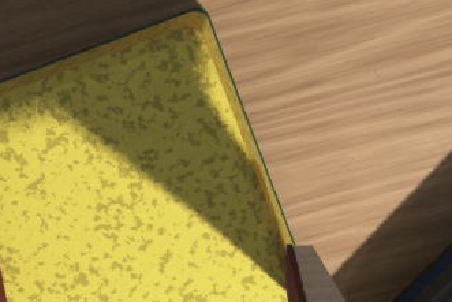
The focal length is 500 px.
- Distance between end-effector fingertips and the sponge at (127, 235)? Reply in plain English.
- Straight-line range from the fingertips to the sponge at (127, 235): 9 mm.
